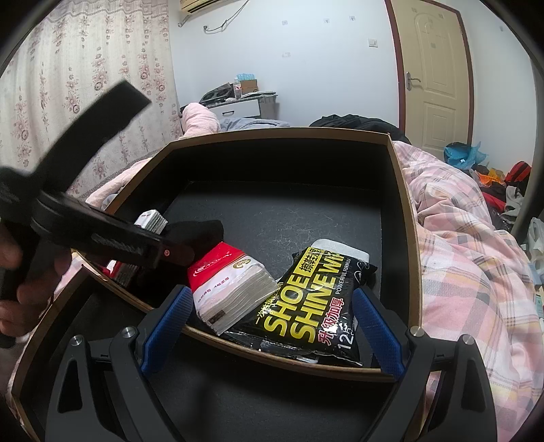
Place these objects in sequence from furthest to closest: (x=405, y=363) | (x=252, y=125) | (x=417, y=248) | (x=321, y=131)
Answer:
1. (x=252, y=125)
2. (x=321, y=131)
3. (x=417, y=248)
4. (x=405, y=363)

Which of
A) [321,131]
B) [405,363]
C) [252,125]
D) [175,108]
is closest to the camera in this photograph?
[405,363]

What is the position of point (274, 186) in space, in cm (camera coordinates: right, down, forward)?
(0.9, -6.7, 30.4)

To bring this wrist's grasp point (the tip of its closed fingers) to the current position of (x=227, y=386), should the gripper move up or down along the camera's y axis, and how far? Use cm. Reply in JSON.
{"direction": "down", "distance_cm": 9.0}

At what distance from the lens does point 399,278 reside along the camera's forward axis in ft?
0.440

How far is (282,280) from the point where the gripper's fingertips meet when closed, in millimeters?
28

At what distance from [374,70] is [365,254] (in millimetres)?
2246

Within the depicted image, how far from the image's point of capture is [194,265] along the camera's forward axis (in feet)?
0.663

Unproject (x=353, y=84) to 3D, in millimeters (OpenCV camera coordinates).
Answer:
(842, -1475, 1594)

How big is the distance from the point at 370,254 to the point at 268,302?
0.126m

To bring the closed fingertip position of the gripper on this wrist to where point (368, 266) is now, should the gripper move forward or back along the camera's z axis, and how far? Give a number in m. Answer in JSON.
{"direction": "forward", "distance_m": 0.030}

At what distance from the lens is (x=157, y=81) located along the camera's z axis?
4.933ft

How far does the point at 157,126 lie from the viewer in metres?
1.681

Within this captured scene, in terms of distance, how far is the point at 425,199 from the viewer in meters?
0.271

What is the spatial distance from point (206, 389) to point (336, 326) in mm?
122

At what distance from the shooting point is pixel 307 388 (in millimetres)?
130

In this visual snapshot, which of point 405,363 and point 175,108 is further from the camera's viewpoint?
point 175,108

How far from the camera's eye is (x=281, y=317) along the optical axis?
128 mm

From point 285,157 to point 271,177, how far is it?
4.3 centimetres

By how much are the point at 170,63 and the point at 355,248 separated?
8.428 ft

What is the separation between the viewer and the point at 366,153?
230 millimetres

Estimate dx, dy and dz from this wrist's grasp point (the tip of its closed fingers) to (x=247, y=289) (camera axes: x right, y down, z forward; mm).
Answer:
(-15, 2, 10)

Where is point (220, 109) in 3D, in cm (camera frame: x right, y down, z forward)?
(-45.9, -118.8, 175.1)

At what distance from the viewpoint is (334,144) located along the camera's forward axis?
0.235 m

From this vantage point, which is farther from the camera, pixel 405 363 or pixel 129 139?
pixel 129 139

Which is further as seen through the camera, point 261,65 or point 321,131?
point 261,65

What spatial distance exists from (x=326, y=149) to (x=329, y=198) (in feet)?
0.209
